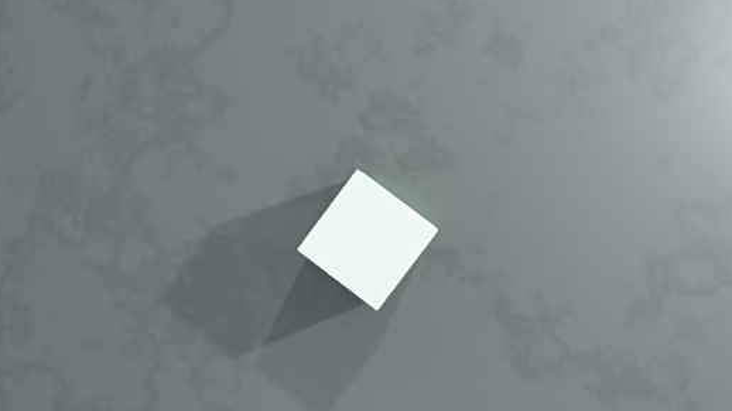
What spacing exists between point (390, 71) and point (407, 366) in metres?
0.11

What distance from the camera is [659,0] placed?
252 millimetres

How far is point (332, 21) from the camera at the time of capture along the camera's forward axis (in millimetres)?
260

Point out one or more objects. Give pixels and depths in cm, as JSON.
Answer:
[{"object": "cube", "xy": [368, 239], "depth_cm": 22.6}]

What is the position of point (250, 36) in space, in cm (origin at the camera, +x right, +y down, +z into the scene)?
(-4.5, -6.6, 26.3)

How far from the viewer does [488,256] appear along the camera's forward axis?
0.840 ft

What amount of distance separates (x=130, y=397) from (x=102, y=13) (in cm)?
15.2

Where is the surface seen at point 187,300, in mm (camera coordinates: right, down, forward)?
(-70, 37, 264)

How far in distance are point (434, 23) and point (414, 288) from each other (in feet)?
0.33

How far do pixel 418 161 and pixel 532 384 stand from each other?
0.10 m

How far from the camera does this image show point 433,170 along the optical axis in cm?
25.8

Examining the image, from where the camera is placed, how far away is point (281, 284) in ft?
0.86

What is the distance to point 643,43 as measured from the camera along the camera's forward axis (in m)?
0.25

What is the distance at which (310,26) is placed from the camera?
0.26 meters

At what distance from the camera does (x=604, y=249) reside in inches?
9.96
